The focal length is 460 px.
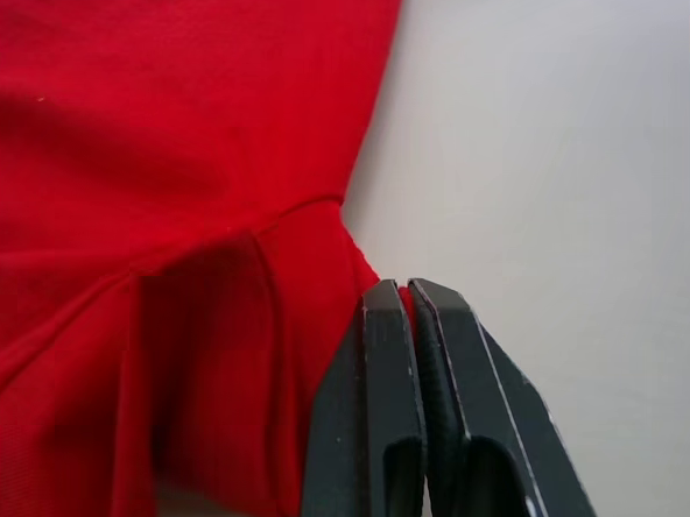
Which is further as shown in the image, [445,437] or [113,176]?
[113,176]

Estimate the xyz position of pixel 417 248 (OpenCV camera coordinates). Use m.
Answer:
(0.019, -0.003, 0.121)

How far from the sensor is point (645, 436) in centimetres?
10.2

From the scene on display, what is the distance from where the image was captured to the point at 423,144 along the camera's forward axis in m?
0.146

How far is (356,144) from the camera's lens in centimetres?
14.1

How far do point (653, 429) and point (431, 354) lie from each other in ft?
0.232

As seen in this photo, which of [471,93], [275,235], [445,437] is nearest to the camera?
[445,437]

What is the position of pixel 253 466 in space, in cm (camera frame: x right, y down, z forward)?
(-1.6, 3.7, 8.2)

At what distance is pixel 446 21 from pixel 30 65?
0.156 m

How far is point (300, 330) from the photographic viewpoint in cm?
9.6

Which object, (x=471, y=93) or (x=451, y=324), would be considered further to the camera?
(x=471, y=93)

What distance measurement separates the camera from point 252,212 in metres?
0.118

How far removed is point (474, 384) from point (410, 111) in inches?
4.47

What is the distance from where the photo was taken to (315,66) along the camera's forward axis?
15.5cm

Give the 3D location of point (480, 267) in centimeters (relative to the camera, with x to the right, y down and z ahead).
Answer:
(3.7, 0.2, 12.3)

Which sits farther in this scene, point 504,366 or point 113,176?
point 113,176

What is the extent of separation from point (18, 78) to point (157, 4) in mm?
57

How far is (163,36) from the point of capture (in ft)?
0.554

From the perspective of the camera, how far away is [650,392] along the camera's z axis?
10.6 cm

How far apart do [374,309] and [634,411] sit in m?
0.075

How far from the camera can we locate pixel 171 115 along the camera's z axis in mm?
146

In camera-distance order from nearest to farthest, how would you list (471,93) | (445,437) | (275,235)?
(445,437) → (275,235) → (471,93)

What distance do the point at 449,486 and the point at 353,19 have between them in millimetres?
161
